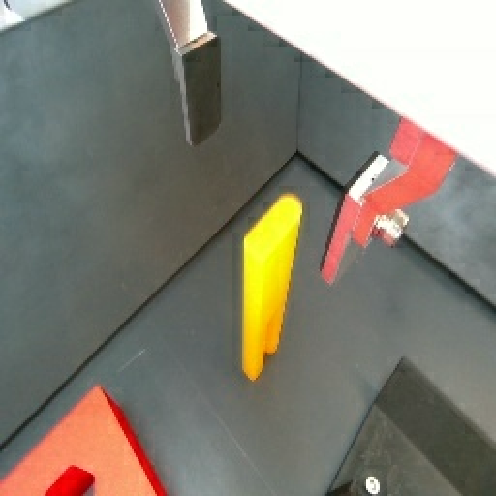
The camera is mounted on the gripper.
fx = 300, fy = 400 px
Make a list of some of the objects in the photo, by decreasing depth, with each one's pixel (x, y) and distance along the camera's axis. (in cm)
red block: [95, 436], 21.3 cm
yellow plastic block: [270, 247], 16.2 cm

